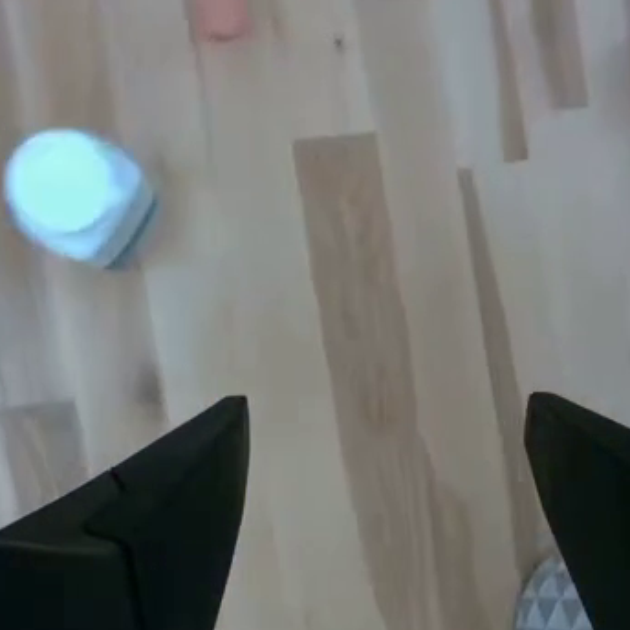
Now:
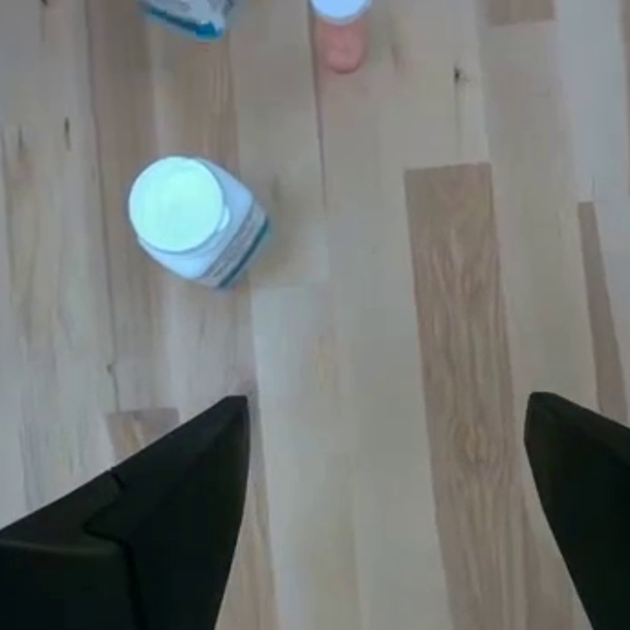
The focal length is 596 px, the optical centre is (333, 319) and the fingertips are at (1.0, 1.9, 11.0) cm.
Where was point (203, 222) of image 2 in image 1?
[92, 201]
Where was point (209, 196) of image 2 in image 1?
[97, 174]
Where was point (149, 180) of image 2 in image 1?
[28, 157]
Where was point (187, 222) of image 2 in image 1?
[75, 201]
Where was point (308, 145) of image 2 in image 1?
[191, 115]
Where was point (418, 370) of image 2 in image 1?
[319, 338]
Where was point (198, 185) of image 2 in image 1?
[84, 162]
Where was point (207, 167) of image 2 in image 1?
[92, 142]
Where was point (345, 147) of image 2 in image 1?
[230, 118]
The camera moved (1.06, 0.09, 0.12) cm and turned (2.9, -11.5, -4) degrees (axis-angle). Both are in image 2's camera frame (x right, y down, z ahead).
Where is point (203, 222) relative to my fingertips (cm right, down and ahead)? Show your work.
Match in image 1: (92, 201)
Lens distortion: small
Without the rotation = (92, 201) rotated by (-2.9, 11.5, 4) degrees = (231, 226)
Shift in x = 231 - 203 = 28 px
Pixels from centre = 231 - 333 = -102 px
Depth = (focal length × move right - pixels from centre × move ahead) / shift = (596 × 1.06 - (-102) × 0.12) / 28 = (631.76 - (-12.24)) / 28 = 644 / 28 = 23.0 cm
Right of the camera = (x - centre x) × depth / focal length = (203 - 333) × 23.0 / 596 = -5.0 cm
Down from the camera = (y - centre y) × depth / focal length = (222 - 319) × 23.0 / 596 = -3.7 cm
Offset = (right, down, depth) - fingertips = (-5.0, -3.7, 23.0) - (1.0, 1.9, 11.0) = (-6.0, -5.6, 12.0) cm
Between the fingers? no
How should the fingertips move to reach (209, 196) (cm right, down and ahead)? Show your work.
Match in image 1: (97, 174)
Lens distortion: small
Without the rotation = (97, 174) rotated by (-2.9, 11.5, 4) degrees = (237, 202)
Shift in x = 237 - 209 = 28 px
Pixels from centre = 237 - 333 = -96 px
Depth = (focal length × move right - pixels from centre × move ahead) / shift = (596 × 1.06 - (-96) × 0.12) / 28 = (631.76 - (-11.52)) / 28 = 643.28 / 28 = 23.0 cm
Right of the camera = (x - centre x) × depth / focal length = (209 - 333) × 23.0 / 596 = -4.8 cm
Down from the camera = (y - centre y) × depth / focal length = (196 - 319) × 23.0 / 596 = -4.7 cm
Offset = (right, down, depth) - fingertips = (-4.8, -4.7, 23.0) - (1.0, 1.9, 11.0) = (-5.8, -6.6, 12.0) cm
Between the fingers? no
